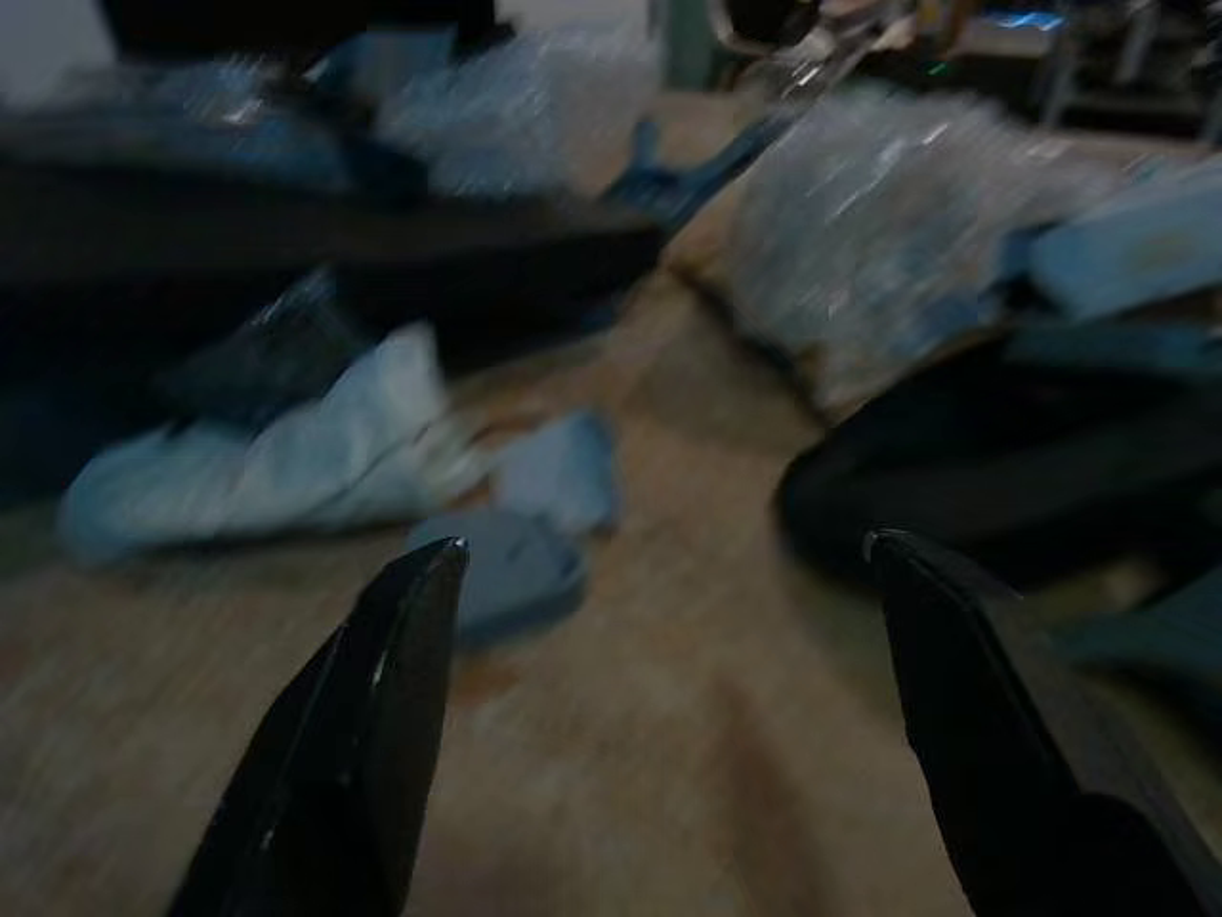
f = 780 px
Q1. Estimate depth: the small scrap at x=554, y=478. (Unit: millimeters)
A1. 196 mm

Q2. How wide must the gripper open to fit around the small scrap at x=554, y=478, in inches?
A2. 1.3 in

